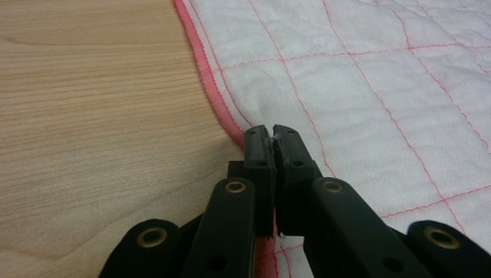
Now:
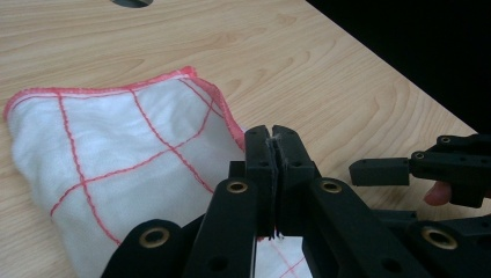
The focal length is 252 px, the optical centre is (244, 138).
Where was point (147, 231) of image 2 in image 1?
on the gripper
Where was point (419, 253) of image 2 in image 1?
on the gripper
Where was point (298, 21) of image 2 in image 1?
out of view
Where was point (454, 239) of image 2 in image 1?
on the gripper
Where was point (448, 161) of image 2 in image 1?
moved
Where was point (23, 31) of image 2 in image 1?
out of view
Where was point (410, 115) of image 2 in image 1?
out of view
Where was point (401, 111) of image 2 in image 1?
out of view
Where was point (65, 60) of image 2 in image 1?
out of view
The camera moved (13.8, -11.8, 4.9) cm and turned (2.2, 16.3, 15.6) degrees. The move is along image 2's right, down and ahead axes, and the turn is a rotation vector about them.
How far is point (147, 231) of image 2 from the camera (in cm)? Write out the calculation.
Same point in image 1: it moves with the camera, so can't triangulate
Depth ≈ 5.9 cm
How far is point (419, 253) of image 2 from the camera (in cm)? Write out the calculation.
Same point in image 1: it moves with the camera, so can't triangulate
Depth ≈ 5.3 cm
